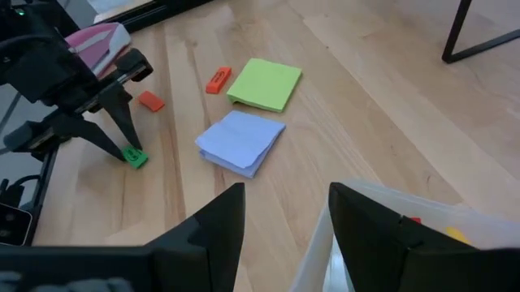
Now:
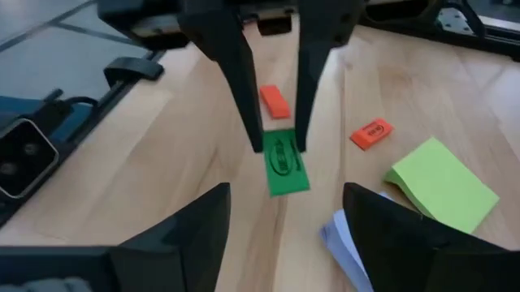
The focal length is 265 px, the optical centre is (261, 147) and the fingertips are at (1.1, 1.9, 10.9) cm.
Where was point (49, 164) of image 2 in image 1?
[29, 222]
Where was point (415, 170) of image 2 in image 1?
[244, 86]
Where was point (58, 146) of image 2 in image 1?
[29, 210]
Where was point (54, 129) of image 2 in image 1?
[19, 201]
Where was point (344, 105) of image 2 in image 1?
[198, 73]
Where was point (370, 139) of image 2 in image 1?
[216, 85]
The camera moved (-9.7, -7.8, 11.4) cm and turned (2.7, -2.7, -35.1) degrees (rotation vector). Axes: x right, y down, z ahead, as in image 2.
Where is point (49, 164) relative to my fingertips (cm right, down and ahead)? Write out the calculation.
In image 1: (29, 222)
Lens distortion: small
Corrected for the turn = (29, 222) rotated by (-2.7, 2.7, 35.1) degrees = (45, 93)
Shift in y = 93 - 164 = -71 px
Pixels from centre = 93 - 147 = -54 px
Depth = (focal length * move down - pixels from centre * move ahead) / shift = (265 * (-7.8) - (-54) * 11.4) / (-71) = (-2067 - (-615.6)) / (-71) = -1451.4 / (-71) = 20.4 cm
Right of the camera ≈ -16.6 cm
Down from the camera ≈ 1.3 cm
Offset = (right, down, depth) - fingertips = (-16.6, 1.3, 20.4) - (1.1, 1.9, 10.9) = (-17.7, -0.6, 9.5) cm
Would the fingertips close on that exact spot? no
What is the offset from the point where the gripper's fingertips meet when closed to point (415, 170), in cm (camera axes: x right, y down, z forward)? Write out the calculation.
In image 1: (244, 86)
Lens distortion: small
Corrected for the turn = (244, 86) rotated by (-2.7, 2.7, 35.1) degrees = (290, 103)
Shift in x = 290 - 415 = -125 px
Pixels from centre = 290 - 261 = 29 px
Depth = (focal length * move right - pixels from centre * move ahead) / shift = (265 * (-9.7) - 29 * 11.4) / (-125) = (-2570.5 - 330.6) / (-125) = -2901.1 / (-125) = 23.2 cm
Right of the camera = (x - centre x) * depth / focal length = (415 - 261) * 23.2 / 265 = 13.5 cm
Down from the camera = (y - centre y) * depth / focal length = (170 - 147) * 23.2 / 265 = 2.0 cm
Offset = (right, down, depth) - fingertips = (13.5, 2.0, 23.2) - (1.1, 1.9, 10.9) = (12.4, 0.1, 12.3) cm
Would the fingertips close on that exact spot? no
